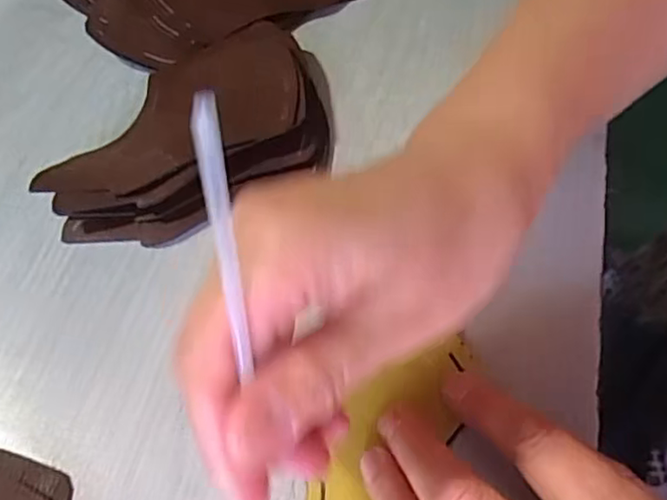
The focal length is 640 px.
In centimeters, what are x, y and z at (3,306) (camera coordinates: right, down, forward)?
(-15.0, 2.5, 28.7)

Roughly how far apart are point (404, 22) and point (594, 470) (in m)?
0.278

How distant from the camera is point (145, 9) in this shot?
35.2 cm

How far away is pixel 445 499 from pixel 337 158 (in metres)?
0.183

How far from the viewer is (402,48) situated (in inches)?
14.45

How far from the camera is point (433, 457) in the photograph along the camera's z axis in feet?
0.704

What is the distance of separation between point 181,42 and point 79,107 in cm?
6.3

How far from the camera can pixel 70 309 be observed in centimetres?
28.5

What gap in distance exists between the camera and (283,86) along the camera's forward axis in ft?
1.067

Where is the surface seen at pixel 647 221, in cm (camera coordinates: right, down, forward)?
(58.5, -5.4, 121.6)

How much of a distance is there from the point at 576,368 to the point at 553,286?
0.036m

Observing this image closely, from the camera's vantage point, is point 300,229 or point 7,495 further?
point 7,495

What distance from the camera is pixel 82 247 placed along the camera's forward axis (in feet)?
0.988

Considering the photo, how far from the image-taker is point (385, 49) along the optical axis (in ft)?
1.203

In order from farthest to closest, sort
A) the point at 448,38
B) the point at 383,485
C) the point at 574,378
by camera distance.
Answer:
the point at 448,38 > the point at 574,378 > the point at 383,485

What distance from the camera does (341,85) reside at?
0.351 metres

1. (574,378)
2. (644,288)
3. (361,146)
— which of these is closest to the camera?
(574,378)

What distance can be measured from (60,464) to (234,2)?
26.0 centimetres

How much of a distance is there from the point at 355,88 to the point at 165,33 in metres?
0.107

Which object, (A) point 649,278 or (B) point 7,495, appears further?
(A) point 649,278

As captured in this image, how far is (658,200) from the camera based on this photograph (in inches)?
47.53

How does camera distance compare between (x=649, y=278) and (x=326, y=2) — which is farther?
(x=649, y=278)

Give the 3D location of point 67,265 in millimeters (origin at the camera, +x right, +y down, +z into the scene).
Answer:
(-125, 7, 297)
